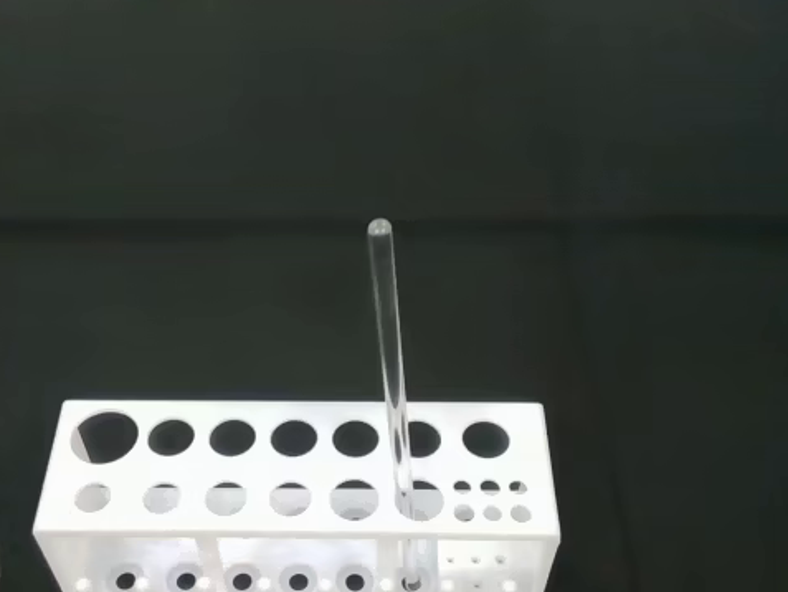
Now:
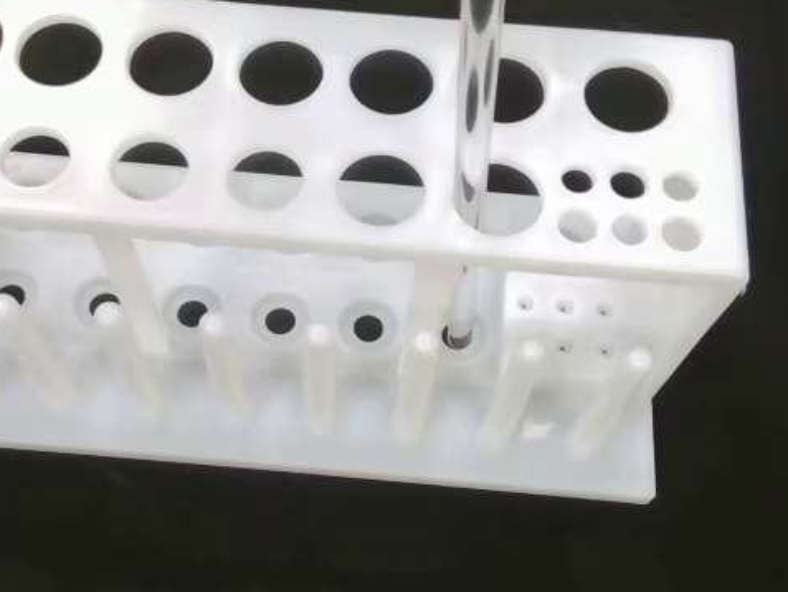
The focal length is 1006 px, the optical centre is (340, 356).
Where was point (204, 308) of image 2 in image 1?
[249, 577]
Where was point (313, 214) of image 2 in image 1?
[318, 516]
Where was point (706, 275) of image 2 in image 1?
[536, 534]
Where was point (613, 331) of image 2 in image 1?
[506, 572]
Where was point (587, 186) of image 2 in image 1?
[467, 489]
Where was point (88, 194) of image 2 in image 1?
[193, 515]
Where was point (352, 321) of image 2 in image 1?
[344, 578]
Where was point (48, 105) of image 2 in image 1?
[166, 466]
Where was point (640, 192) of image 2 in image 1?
[497, 491]
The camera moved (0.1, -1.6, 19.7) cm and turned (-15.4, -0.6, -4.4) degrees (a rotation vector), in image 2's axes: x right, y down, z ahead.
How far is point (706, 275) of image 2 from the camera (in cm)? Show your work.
Same point in image 1: (536, 534)
Lens distortion: small
Corrected for the turn = (536, 534) rotated by (15.4, 0.6, 4.4) degrees = (541, 277)
Parallax in x = 541 - 706 = -165 px
Pixels from centre = 541 - 340 = 201 px
Depth = (focal length · move right - pixels from centre · move ahead) / parallax = (1006 · 0.1 - 201 · 19.7) / (-165) = (100.6 - 3959.7) / (-165) = -3859.1 / (-165) = 23.4 cm
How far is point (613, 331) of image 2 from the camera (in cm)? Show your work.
Same point in image 1: (506, 572)
Lens distortion: small
Corrected for the turn = (506, 572) rotated by (15.4, 0.6, 4.4) degrees = (507, 311)
Parallax in x = 507 - 613 = -106 px
Pixels from centre = 507 - 340 = 167 px
Depth = (focal length · move right - pixels from centre · move ahead) / parallax = (1006 · 0.1 - 167 · 19.7) / (-106) = (100.6 - 3289.9) / (-106) = -3189.3 / (-106) = 30.1 cm
